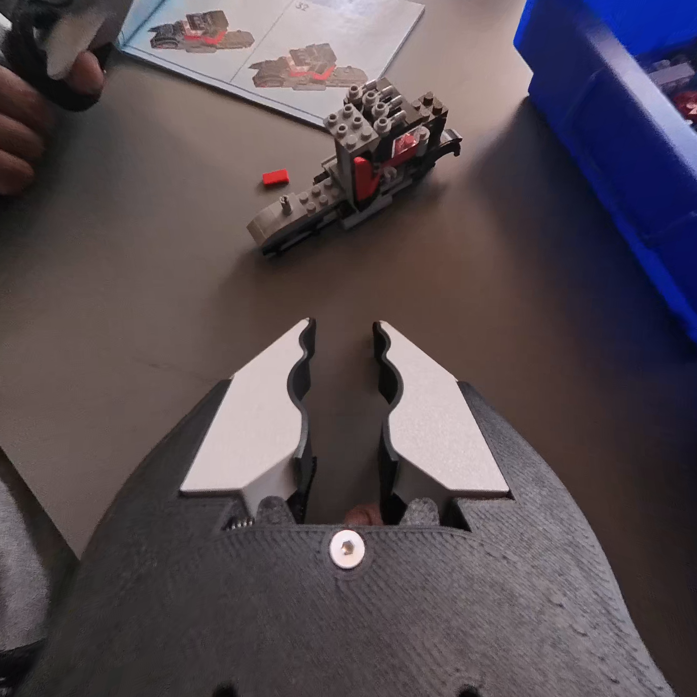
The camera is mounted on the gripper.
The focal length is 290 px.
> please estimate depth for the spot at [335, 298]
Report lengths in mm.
166 mm.
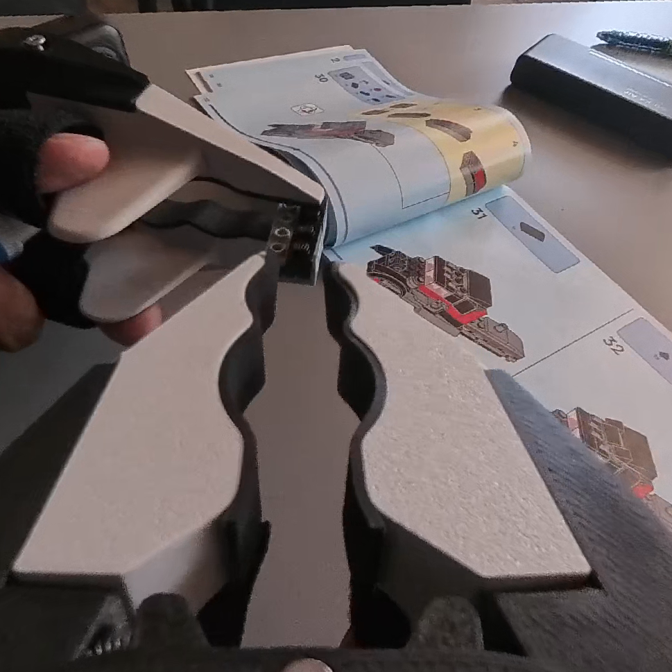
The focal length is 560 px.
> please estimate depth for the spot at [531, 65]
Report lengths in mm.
382 mm.
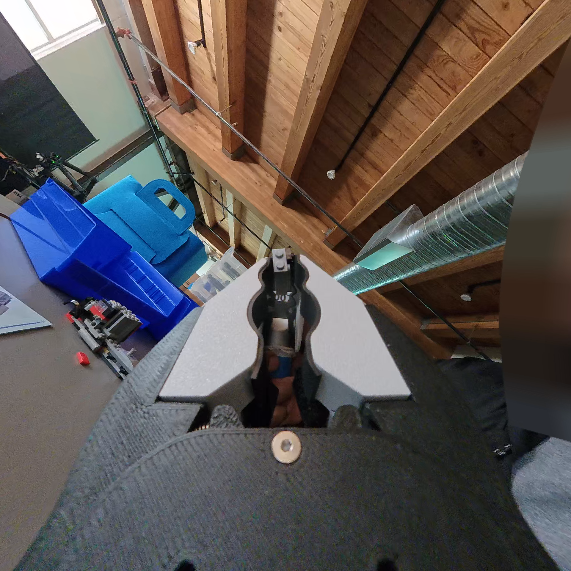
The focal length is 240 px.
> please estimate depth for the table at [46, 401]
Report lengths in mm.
165 mm.
